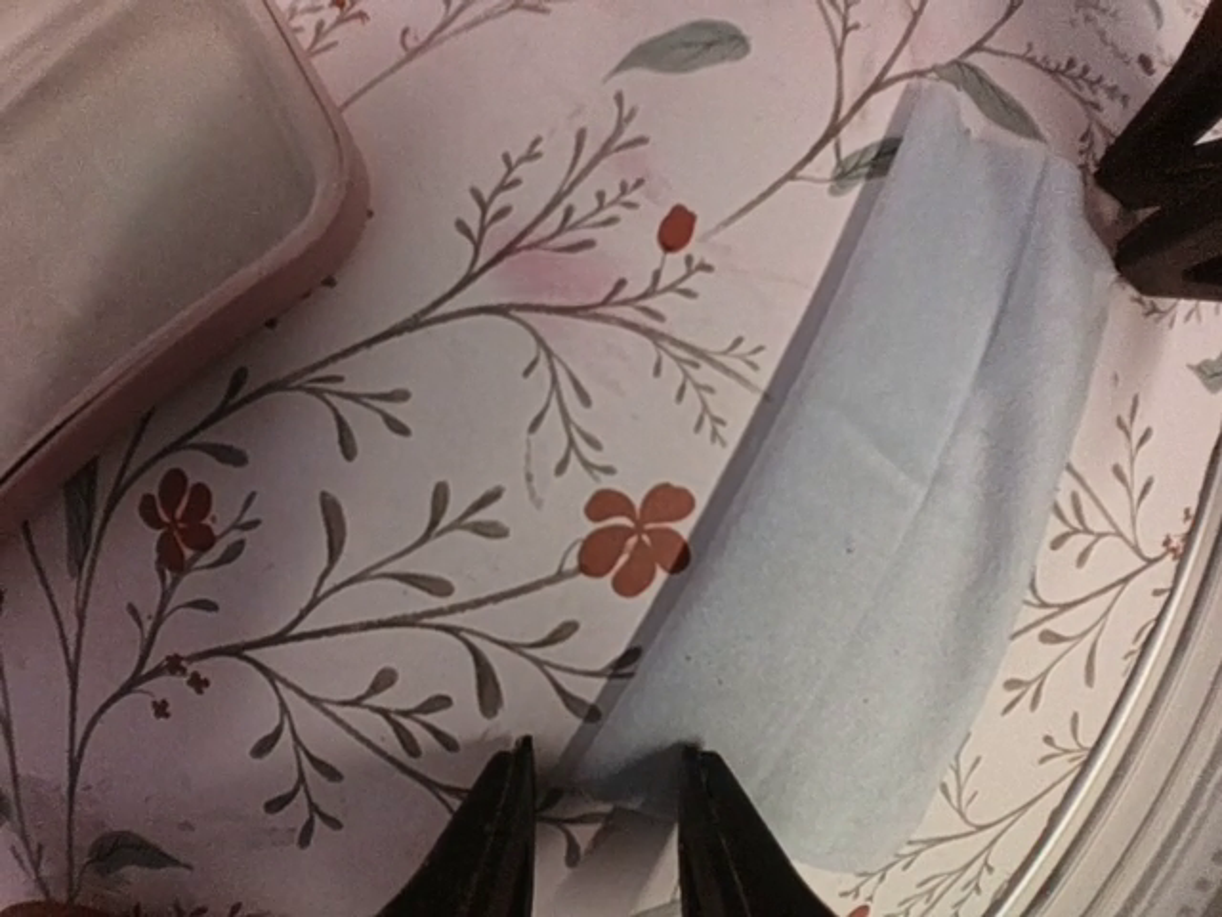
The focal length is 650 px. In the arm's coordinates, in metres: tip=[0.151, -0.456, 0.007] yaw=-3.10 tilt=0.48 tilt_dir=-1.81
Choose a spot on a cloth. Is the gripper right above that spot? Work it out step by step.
Cloth: pixel (898, 480)
Where the gripper would land: (605, 770)
Offset right in the picture ≈ 0.050 m
Offset up in the picture ≈ 0.046 m
Picture right, in the arm's axes = (cos(yaw), sin(yaw)) = (cos(-3.10), sin(-3.10)) = (-0.999, -0.042)
Picture up, in the arm's axes = (-sin(yaw), cos(yaw)) = (0.042, -0.999)
Move = offset right · picture right + offset up · picture up = 0.050 · (-0.999, -0.042) + 0.046 · (0.042, -0.999) = (-0.048, -0.048) m
Target = tip + move = (0.151, -0.456) + (-0.048, -0.048) = (0.103, -0.504) m
Distance to move = √((-0.048)² + (-0.048)²) = 0.068 m
Lined up (within 0.02 m)? 0.068 ≥ 0.02, so no
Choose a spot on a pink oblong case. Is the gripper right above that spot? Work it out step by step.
Pink oblong case: pixel (155, 213)
Where the gripper would land: (605, 770)
Offset right in the picture ≈ -0.074 m
Offset up in the picture ≈ 0.091 m
Picture right, in the arm's axes = (cos(yaw), sin(yaw)) = (cos(-3.10), sin(-3.10)) = (-0.999, -0.042)
Picture up, in the arm's axes = (-sin(yaw), cos(yaw)) = (0.042, -0.999)
Move = offset right · picture right + offset up · picture up = -0.074 · (-0.999, -0.042) + 0.091 · (0.042, -0.999) = (0.078, -0.088) m
Target = tip + move = (0.151, -0.456) + (0.078, -0.088) = (0.229, -0.544) m
Distance to move = √(0.078² + (-0.088)²) = 0.118 m
Lined up (within 0.02 m)? 0.118 ≥ 0.02, so no
